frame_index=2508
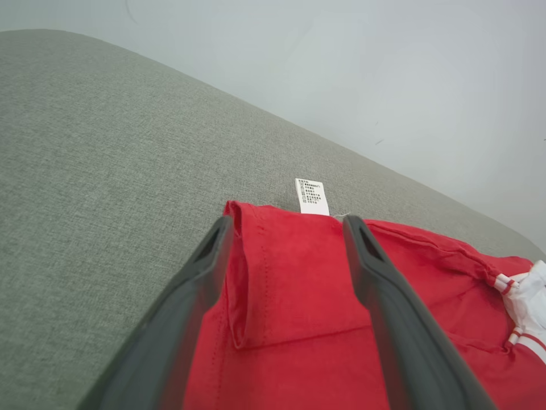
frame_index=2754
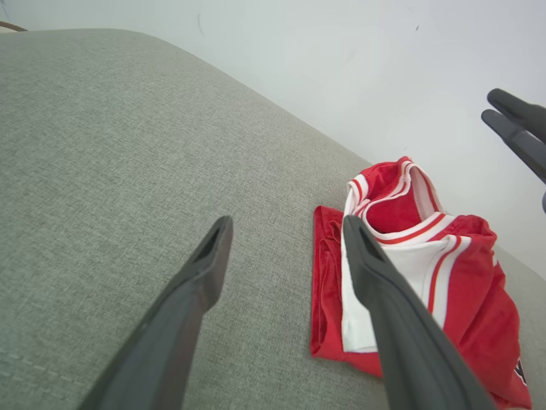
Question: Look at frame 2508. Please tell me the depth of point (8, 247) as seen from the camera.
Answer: 5.2 inches

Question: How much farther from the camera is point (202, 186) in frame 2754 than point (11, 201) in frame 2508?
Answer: 2.6 inches

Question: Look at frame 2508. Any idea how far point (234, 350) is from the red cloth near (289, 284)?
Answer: 2.0 inches

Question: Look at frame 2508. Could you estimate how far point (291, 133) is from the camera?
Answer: 14.8 inches

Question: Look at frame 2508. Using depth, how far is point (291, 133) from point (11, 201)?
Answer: 11.7 inches

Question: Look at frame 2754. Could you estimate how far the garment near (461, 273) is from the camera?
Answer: 7.3 inches

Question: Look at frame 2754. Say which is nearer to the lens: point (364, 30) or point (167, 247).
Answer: point (167, 247)

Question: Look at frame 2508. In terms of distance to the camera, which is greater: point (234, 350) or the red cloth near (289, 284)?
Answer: the red cloth near (289, 284)

